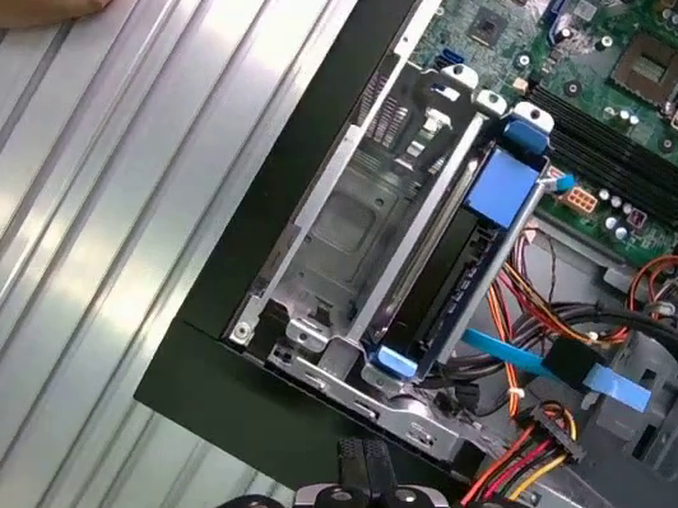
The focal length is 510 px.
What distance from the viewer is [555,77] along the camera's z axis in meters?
0.348

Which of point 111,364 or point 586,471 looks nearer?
point 586,471

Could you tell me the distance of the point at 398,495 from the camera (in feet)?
0.360

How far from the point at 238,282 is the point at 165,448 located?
0.766 feet

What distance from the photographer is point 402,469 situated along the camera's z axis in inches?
7.41

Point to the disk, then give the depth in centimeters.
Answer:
(460, 285), 21.0 centimeters

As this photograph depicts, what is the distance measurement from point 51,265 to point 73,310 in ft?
0.117

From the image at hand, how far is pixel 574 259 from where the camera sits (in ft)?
1.172

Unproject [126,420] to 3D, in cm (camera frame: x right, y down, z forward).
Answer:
(-15.4, 12.1, 35.8)

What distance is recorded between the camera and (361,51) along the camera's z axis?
18.9cm

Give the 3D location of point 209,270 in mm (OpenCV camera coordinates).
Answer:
(-48, 6, 186)

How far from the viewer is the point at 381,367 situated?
0.668ft

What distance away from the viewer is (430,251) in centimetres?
20.9

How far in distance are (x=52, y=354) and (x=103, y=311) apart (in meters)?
0.049

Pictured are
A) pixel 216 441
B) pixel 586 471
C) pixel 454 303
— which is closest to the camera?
pixel 216 441

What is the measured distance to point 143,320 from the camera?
35.8 centimetres

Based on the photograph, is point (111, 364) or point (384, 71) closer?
point (384, 71)

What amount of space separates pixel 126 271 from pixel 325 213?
5.87 inches
